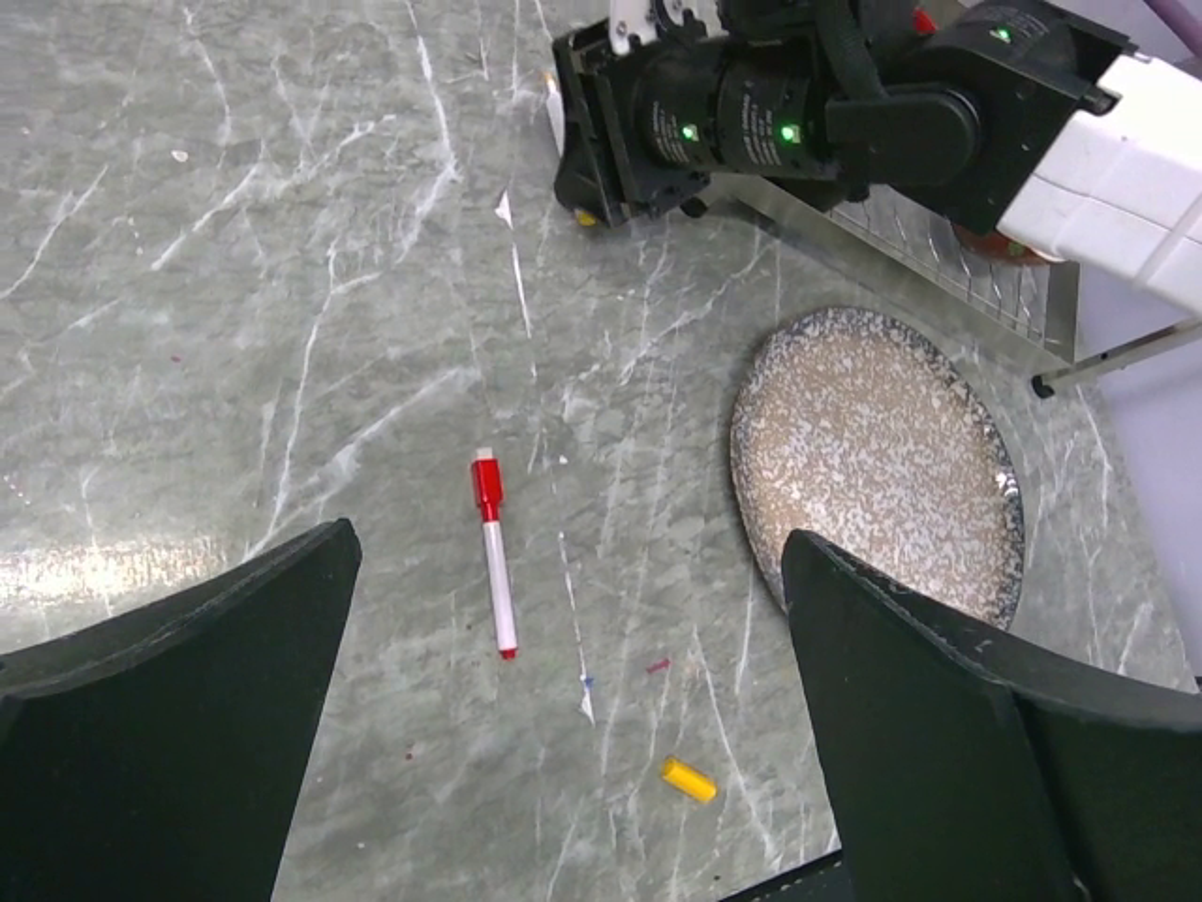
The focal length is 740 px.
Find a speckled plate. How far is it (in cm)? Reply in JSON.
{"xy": [866, 446], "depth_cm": 53.2}
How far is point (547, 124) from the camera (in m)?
0.49
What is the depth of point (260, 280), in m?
0.38
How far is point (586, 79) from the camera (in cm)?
36.4
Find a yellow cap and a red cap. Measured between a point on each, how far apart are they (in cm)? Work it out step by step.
Yellow cap: at (690, 780), depth: about 40.4 cm
Red cap: at (485, 470), depth: about 39.4 cm
Difference in the image plane: about 20.4 cm
Depth difference = 40.4 - 39.4 = 1.0 cm
Distance = sqrt(difference in the image plane^2 + depth difference^2) = sqrt(20.4^2 + 1.0^2) = 20.4 cm
